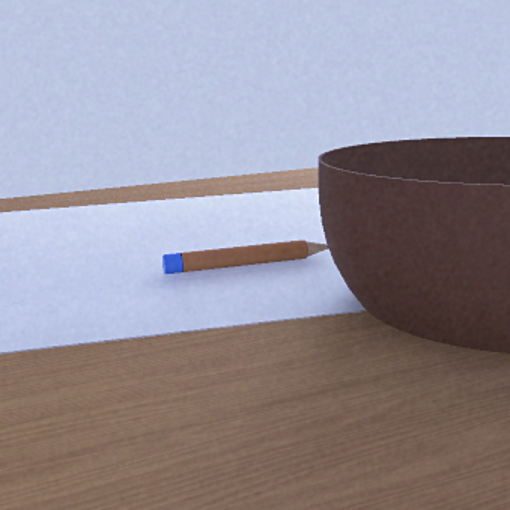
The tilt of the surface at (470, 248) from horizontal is 83°.
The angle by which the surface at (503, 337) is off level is 56°.
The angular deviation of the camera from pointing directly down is 74°.
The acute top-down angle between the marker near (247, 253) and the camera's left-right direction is 18°.
